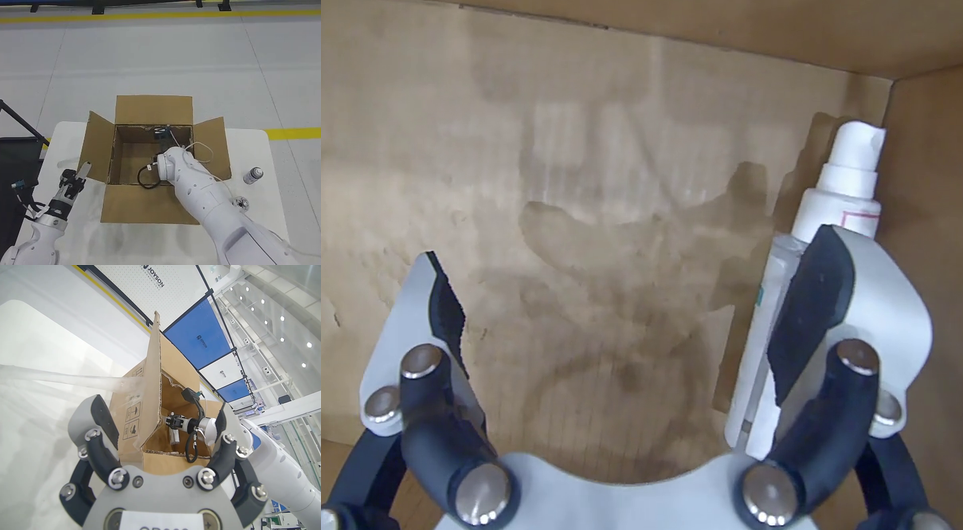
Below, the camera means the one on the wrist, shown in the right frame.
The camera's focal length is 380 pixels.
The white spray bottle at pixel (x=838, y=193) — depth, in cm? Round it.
14
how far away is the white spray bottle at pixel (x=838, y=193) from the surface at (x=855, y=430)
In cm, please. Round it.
9
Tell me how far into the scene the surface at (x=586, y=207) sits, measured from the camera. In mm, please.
158
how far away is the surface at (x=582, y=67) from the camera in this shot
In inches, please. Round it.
5
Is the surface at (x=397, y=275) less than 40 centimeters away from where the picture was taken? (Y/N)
Y
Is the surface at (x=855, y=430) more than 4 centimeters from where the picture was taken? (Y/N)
Y
